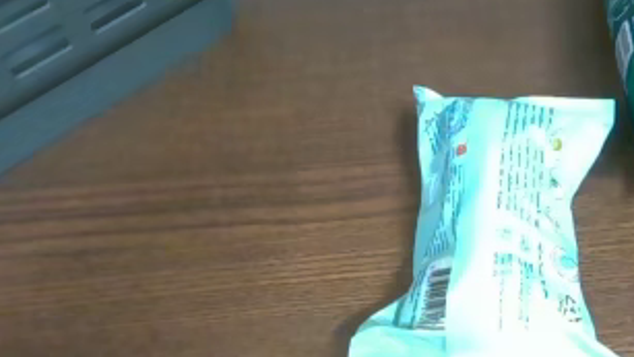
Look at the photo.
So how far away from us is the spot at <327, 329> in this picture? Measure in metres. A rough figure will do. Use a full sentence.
From where the picture was taken, the spot at <327, 329> is about 0.24 metres away.
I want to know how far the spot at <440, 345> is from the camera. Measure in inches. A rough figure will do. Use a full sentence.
The depth of the spot at <440, 345> is 8 inches.
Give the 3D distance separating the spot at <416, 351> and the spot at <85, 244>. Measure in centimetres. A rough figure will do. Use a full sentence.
The straight-line distance between the spot at <416, 351> and the spot at <85, 244> is 15 centimetres.
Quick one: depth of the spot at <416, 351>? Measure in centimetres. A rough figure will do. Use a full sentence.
In this image, the depth of the spot at <416, 351> is roughly 21 centimetres.
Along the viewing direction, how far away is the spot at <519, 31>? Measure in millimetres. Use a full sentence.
The spot at <519, 31> lies at roughly 329 millimetres from the camera.
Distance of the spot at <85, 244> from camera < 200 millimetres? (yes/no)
no
